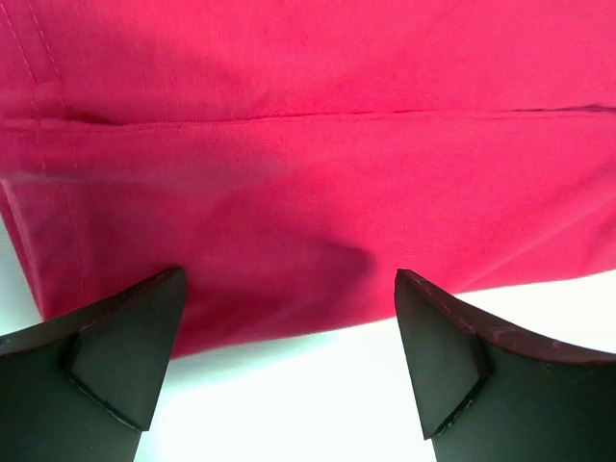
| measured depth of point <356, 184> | 15.7 cm |
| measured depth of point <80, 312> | 9.8 cm |
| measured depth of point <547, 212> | 20.2 cm |
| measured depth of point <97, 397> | 8.9 cm |
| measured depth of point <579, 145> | 19.2 cm |
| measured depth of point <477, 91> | 16.2 cm |
